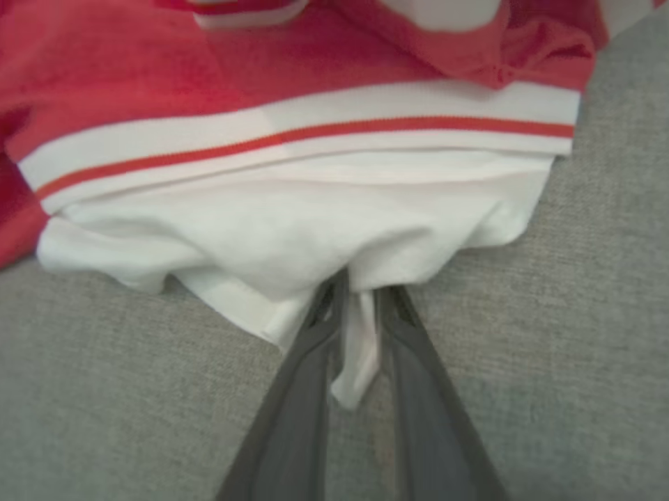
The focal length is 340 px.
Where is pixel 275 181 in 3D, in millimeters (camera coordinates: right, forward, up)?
(-16, 95, 19)

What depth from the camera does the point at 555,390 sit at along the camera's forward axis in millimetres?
82

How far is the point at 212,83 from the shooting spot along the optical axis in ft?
0.321

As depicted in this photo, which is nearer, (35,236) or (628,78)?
(628,78)

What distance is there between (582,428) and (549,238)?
0.157 feet

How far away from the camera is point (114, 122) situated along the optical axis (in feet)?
0.315

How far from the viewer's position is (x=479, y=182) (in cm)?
9.0

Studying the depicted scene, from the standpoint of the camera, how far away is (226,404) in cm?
10.2

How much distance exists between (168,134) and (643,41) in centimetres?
14.7

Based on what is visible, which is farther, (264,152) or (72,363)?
(72,363)

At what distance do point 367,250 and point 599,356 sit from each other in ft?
0.207

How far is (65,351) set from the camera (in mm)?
121

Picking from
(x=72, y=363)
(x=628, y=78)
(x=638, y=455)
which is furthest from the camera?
(x=72, y=363)

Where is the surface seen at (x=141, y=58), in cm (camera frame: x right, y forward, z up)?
(-5.4, 9.7, 5.4)

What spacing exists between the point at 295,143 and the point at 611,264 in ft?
0.295

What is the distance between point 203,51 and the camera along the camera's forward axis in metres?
0.096

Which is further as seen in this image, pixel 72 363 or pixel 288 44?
pixel 72 363

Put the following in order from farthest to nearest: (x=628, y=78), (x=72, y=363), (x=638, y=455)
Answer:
(x=72, y=363) → (x=628, y=78) → (x=638, y=455)

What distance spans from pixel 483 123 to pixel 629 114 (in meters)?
0.047

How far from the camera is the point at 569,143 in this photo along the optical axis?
90 millimetres

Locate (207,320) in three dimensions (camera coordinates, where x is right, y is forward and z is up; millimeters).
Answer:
(-40, 109, -22)

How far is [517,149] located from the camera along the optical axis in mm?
90
